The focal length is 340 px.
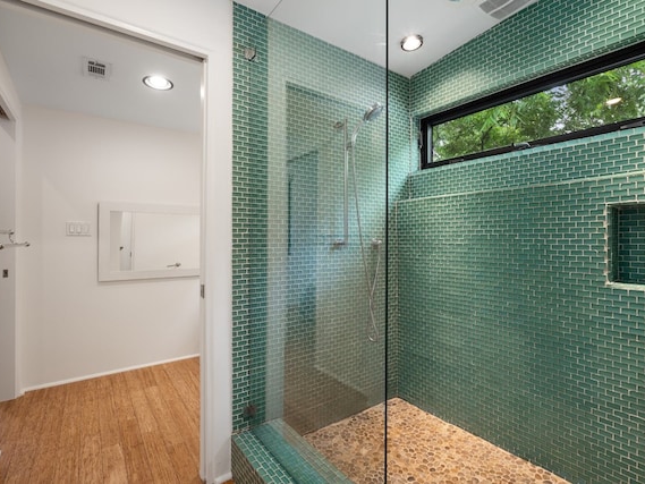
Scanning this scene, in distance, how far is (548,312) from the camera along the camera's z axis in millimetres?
1642

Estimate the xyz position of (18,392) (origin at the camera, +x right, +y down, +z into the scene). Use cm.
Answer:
(-223, 111, 263)

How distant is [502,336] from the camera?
5.99 feet

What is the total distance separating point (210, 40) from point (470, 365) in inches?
86.9

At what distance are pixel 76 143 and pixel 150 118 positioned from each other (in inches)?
23.8

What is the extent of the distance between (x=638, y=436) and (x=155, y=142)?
3.83 metres

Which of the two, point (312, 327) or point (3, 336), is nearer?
point (312, 327)

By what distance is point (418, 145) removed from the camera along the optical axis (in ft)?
8.18

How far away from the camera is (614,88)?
157 centimetres

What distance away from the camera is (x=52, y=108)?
9.26 feet

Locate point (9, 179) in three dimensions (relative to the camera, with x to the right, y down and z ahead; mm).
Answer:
(-2216, -443, 2547)

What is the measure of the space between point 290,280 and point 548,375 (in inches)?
52.6

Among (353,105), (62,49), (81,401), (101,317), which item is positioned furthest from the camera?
(101,317)

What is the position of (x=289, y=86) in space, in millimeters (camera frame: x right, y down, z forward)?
(-157, -756, 1686)

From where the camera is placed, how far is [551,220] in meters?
1.63

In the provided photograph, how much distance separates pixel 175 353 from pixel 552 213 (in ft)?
10.9

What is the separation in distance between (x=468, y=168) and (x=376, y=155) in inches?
32.9

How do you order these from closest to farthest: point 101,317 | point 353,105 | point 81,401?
point 353,105
point 81,401
point 101,317

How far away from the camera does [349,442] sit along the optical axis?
4.55 ft

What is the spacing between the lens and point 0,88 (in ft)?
6.64

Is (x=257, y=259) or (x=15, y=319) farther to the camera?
(x=15, y=319)

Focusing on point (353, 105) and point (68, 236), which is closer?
point (353, 105)

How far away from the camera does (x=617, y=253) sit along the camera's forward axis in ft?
4.82
